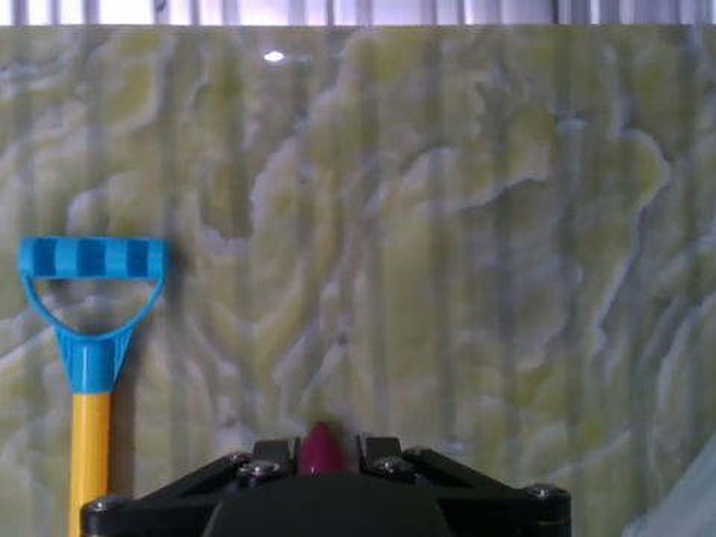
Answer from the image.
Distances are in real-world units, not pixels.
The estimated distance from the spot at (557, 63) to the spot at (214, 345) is 26.8 cm.
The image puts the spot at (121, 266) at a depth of 36.4 cm.
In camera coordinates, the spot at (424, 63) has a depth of 40.5 cm.
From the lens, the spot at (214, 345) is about 39.3 cm away.
